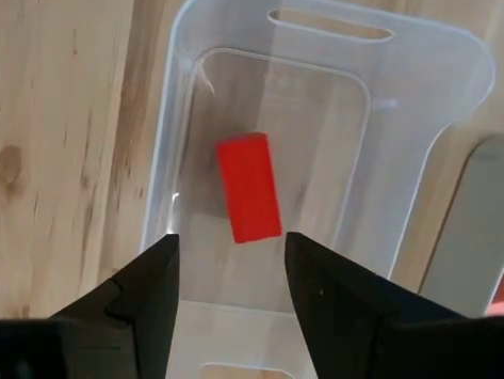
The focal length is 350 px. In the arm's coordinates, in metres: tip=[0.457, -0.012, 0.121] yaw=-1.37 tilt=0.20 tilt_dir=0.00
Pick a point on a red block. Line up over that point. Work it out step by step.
Red block: at (243, 153)
Going straight down, the gripper lands at: (212, 185)
Error right in the picture ≈ 0.014 m
Error up in the picture ≈ 0.024 m
Picture right, in the arm's axes = (cos(yaw), sin(yaw)) = (cos(-1.37), sin(-1.37)) = (0.199, -0.980)
Picture up, in the arm's axes = (-sin(yaw), cos(yaw)) = (0.980, 0.199)
Move = error right * picture right + error up * picture up = 0.014 * (0.199, -0.980) + 0.024 * (0.980, 0.199) = (0.026, -0.009) m
Goal = tip + move = (0.457, -0.012) + (0.026, -0.009) = (0.483, -0.021) m
Length of the move = sqrt(0.026^2 + (-0.009)^2) = 0.028 m
Lined up already (within 0.02 m)? 0.028 >= 0.02, so no
